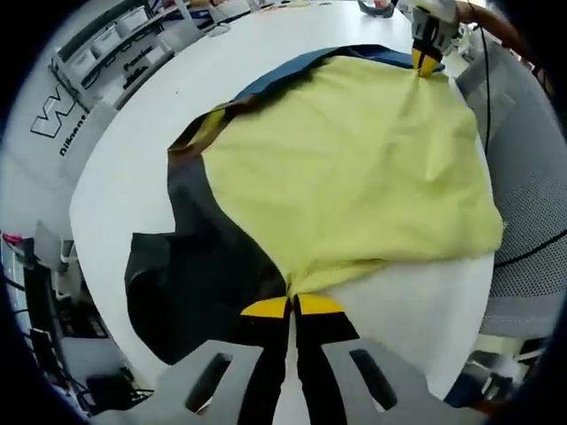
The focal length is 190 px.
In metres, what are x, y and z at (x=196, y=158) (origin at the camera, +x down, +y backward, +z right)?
(-0.063, -0.197, -0.108)

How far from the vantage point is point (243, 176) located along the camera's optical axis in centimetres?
17.2

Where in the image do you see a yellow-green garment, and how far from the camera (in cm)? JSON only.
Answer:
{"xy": [354, 177], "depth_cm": 14.9}

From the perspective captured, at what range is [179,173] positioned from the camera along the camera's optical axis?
0.19 metres

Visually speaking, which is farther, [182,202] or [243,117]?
[243,117]

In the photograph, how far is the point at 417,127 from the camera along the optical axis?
0.15m

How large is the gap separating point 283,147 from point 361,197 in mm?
88

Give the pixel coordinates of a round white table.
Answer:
(124, 168)

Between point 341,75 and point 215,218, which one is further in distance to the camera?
point 341,75

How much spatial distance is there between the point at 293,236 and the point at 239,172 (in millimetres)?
84

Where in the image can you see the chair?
[532, 177]

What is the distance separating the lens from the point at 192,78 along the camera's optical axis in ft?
1.09

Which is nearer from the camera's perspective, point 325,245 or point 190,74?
point 325,245

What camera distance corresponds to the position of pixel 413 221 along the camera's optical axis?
12.5 centimetres

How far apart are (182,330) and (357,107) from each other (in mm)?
292

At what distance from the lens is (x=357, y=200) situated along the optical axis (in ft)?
0.46

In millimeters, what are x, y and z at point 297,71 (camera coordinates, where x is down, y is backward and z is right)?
(-185, -196, 13)

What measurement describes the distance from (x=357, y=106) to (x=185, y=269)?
0.25 m

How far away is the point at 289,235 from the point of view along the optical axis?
14.3cm

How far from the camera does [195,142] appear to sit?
0.20 metres
